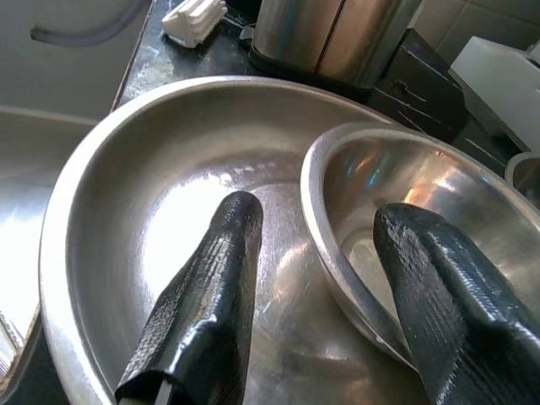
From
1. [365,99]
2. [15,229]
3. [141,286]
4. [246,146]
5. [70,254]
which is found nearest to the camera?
[70,254]

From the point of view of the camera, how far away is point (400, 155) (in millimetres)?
164

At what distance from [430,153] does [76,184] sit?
0.503 feet

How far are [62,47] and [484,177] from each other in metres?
0.479

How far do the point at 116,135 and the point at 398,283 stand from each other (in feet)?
0.366

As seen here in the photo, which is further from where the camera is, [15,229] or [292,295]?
[15,229]

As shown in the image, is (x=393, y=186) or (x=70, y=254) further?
(x=393, y=186)

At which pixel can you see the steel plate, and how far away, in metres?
(127, 220), 0.124 metres

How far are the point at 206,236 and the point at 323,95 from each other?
14.1 cm

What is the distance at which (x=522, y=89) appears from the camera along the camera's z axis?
38.4cm

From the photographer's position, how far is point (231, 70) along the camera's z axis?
25.8 cm

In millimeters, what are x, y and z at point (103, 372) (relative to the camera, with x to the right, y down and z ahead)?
(-38, 40, 76)

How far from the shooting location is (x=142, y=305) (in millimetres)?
109

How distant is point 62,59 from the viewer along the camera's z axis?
0.430 meters

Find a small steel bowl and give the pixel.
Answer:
[413,173]

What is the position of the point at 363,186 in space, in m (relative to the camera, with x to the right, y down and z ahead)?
(0.045, -0.005, 0.163)

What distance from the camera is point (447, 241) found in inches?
2.72

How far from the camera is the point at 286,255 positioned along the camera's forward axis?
0.472ft

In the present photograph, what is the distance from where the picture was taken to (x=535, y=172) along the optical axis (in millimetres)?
222
